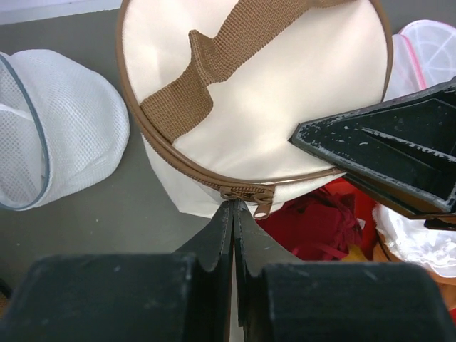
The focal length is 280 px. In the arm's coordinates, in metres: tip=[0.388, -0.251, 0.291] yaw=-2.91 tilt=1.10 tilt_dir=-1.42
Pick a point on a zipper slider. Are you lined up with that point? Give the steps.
Zipper slider: pixel (263, 197)
Where the gripper would land if lowered straight down: (208, 225)
Offset right in the picture: about 0.017 m
Offset up in the picture: about 0.005 m
Picture right, in the arm's axes = (cos(yaw), sin(yaw)) = (cos(-2.91), sin(-2.91)) = (-0.973, -0.230)
Picture up, in the arm's axes = (-sin(yaw), cos(yaw)) = (0.230, -0.973)
Move = offset right * picture right + offset up * picture up = 0.017 * (-0.973, -0.230) + 0.005 * (0.230, -0.973) = (-0.015, -0.009) m
New position = tip + move = (0.388, -0.251) + (-0.015, -0.009) = (0.373, -0.260) m
Distance to move = sqrt((-0.015)^2 + (-0.009)^2) = 0.017 m
Lined up (within 0.02 m)? 0.017 < 0.02, so yes
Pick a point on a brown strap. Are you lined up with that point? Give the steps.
Brown strap: pixel (214, 65)
Where the gripper would land if lowered straight down: (208, 225)
Offset right in the picture: about -0.013 m, after correcting for the viewing angle (in raw pixels, the point is right of the landing spot)
Offset up in the picture: about 0.063 m
Picture right, in the arm's axes = (cos(yaw), sin(yaw)) = (cos(-2.91), sin(-2.91)) = (-0.973, -0.230)
Picture up, in the arm's axes = (-sin(yaw), cos(yaw)) = (0.230, -0.973)
Move = offset right * picture right + offset up * picture up = -0.013 * (-0.973, -0.230) + 0.063 * (0.230, -0.973) = (0.027, -0.058) m
New position = tip + move = (0.388, -0.251) + (0.027, -0.058) = (0.415, -0.309) m
Distance to move = sqrt(0.027^2 + (-0.058)^2) = 0.064 m
Lined up (within 0.02 m)? 0.064 >= 0.02, so no
